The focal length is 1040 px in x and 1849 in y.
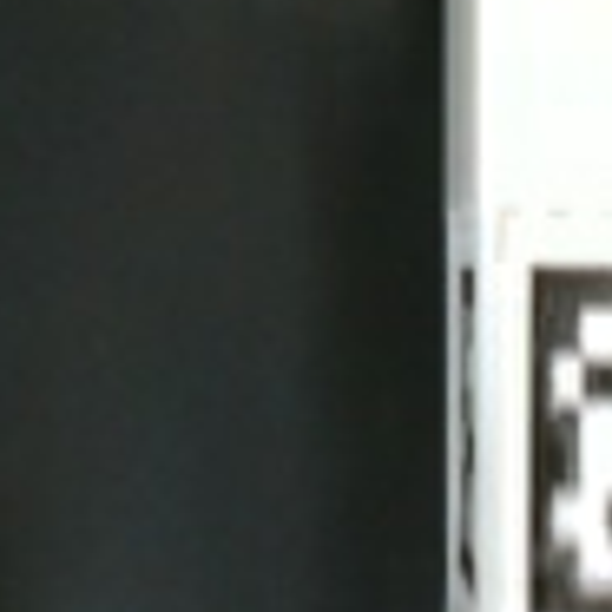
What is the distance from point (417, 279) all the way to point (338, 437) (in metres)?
0.014

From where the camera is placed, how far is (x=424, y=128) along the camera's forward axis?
0.124 meters

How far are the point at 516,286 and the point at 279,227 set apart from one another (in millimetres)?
38

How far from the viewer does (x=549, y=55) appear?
9.3 centimetres

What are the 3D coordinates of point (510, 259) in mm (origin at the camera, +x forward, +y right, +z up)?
(95, 19, 2)

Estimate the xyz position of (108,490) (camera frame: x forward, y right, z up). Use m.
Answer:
(0.127, -0.024, -0.013)

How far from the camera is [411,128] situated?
124 mm

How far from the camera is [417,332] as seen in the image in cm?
12.5

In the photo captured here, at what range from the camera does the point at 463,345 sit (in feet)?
0.354

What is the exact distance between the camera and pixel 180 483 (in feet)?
0.417

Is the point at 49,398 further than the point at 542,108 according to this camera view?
Yes

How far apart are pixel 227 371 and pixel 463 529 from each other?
0.033 m

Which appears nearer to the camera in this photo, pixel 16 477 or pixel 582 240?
pixel 582 240

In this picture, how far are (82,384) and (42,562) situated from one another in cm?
1.3

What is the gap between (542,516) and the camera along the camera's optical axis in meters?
0.096

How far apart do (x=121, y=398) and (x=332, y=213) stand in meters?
0.028

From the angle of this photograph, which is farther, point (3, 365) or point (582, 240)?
point (3, 365)

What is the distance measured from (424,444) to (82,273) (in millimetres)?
43

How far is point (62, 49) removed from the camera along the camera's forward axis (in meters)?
0.125

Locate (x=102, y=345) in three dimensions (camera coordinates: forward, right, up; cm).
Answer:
(12.7, -2.5, -0.3)

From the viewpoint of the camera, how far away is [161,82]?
4.92 inches
